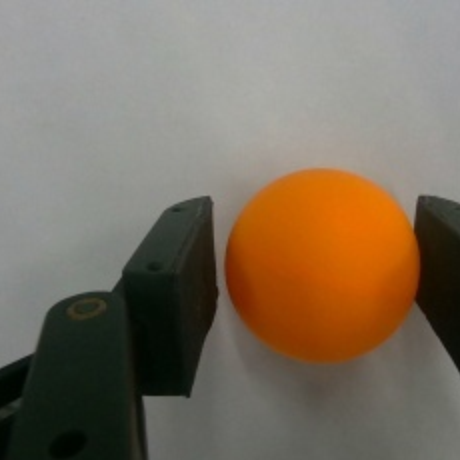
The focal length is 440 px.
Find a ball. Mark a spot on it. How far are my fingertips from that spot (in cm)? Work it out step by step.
Where the fingertips would meet: at (317, 273), depth ≈ 11.2 cm
Ball: at (321, 277), depth ≈ 7.8 cm
Ahead = object depth - fingertip depth = 7.8 - 11.2 = -3.4 cm
Right of the fingertips ≈ -0.2 cm
Down from the fingertips ≈ -0.2 cm
Distance = √(ahead² + right² + down²) = √((-3.4)² + (-0.2)² + (-0.2)²) = 3.4 cm
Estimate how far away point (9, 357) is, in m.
0.111
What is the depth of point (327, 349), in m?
0.081
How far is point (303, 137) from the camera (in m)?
0.113
